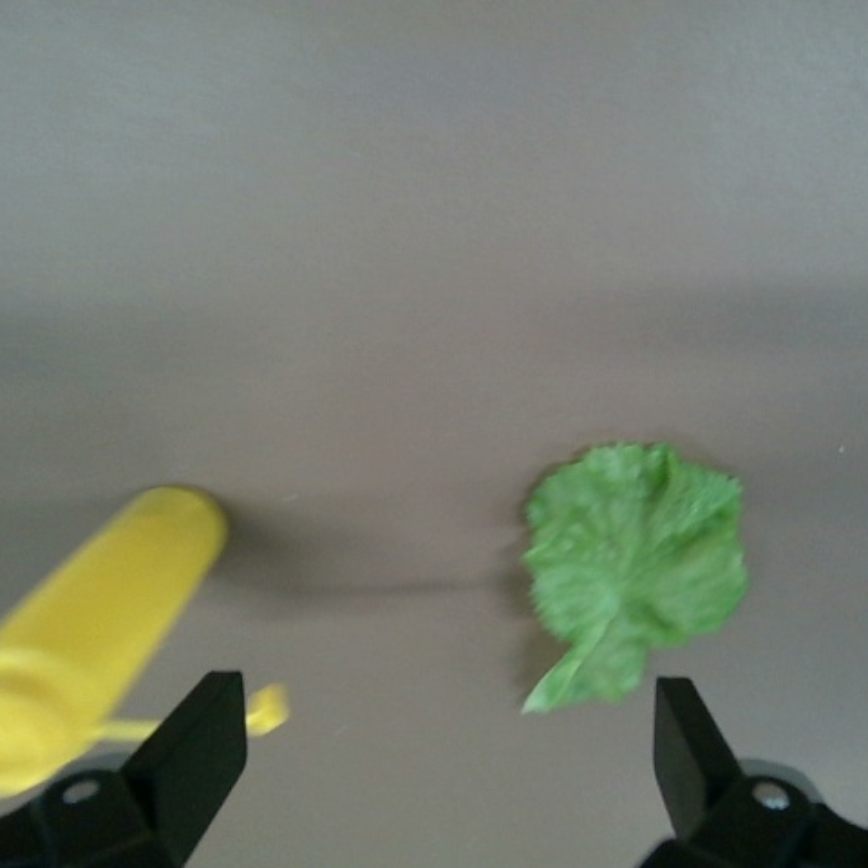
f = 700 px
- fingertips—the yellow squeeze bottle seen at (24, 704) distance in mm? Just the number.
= 140
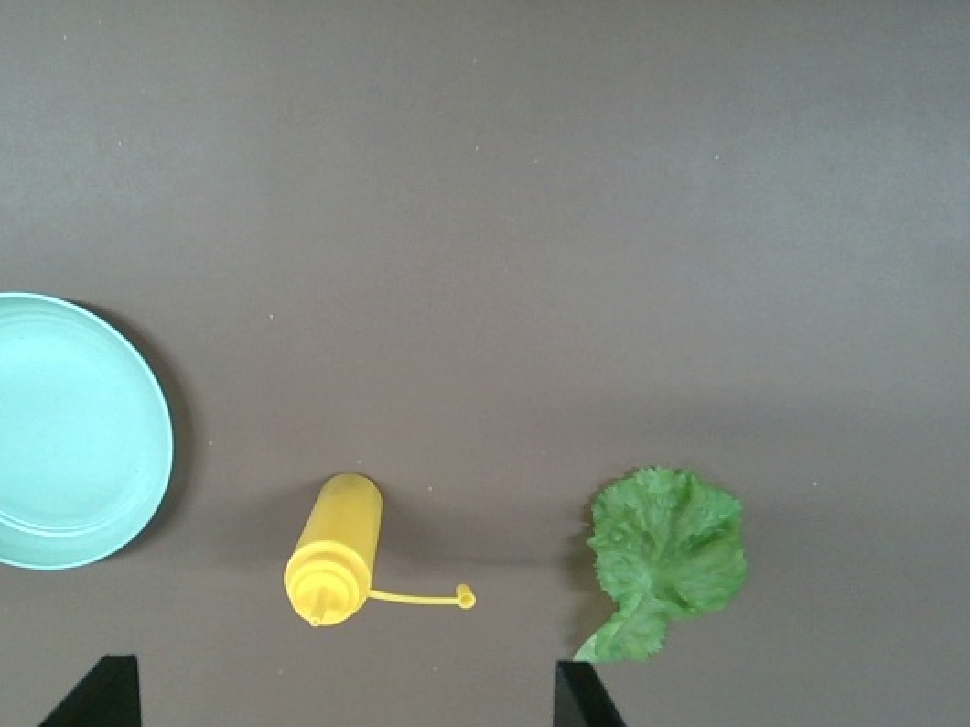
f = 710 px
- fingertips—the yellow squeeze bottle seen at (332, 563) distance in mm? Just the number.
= 213
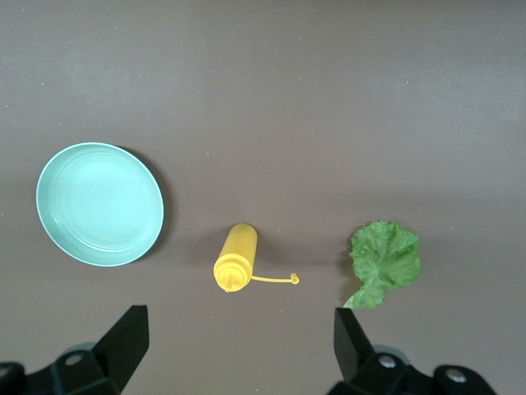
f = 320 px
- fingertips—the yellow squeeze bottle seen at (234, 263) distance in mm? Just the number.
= 213
